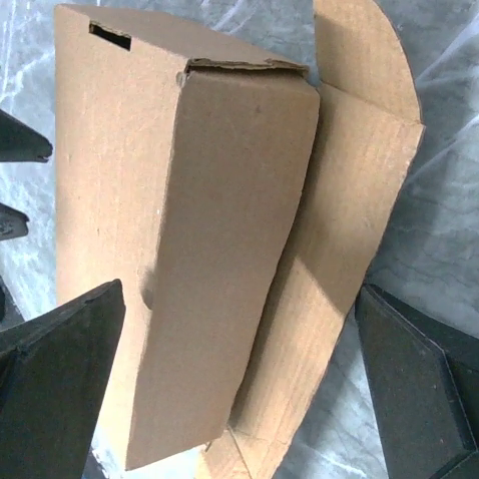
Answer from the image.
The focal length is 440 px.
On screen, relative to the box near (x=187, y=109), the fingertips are lower.
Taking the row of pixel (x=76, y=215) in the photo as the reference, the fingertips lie below it.
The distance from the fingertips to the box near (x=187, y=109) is 0.06 metres.
